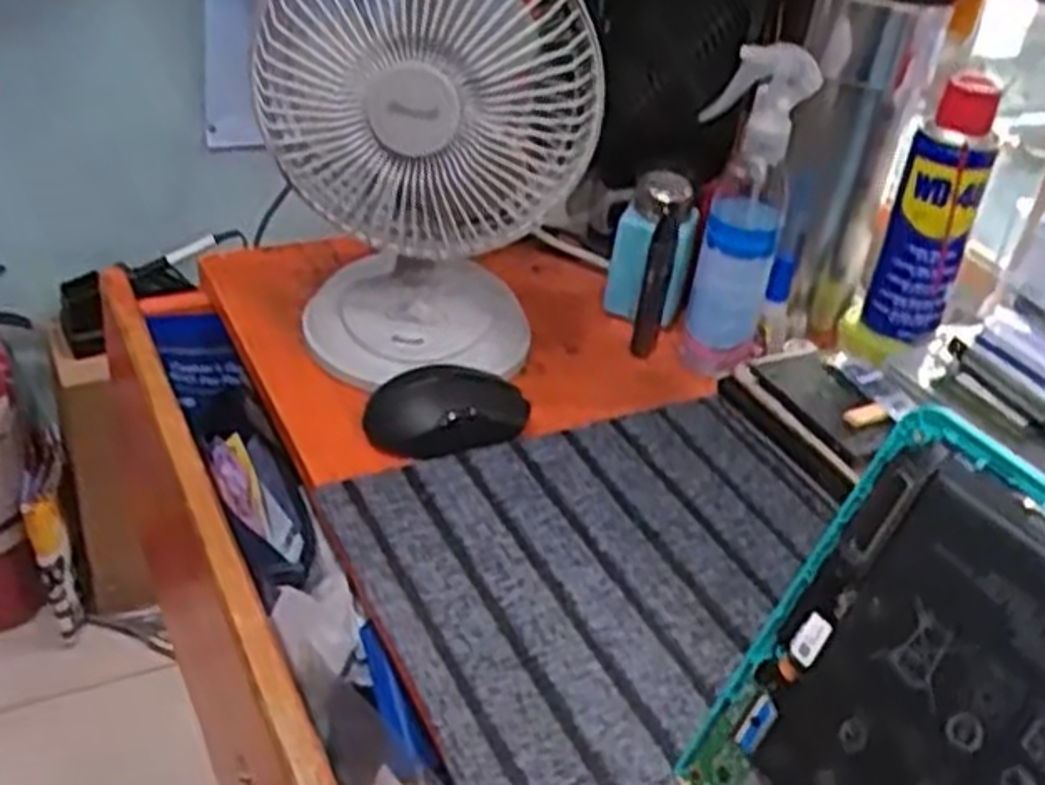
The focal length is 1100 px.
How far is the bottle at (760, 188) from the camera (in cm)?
70.8
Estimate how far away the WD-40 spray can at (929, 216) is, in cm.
69.9
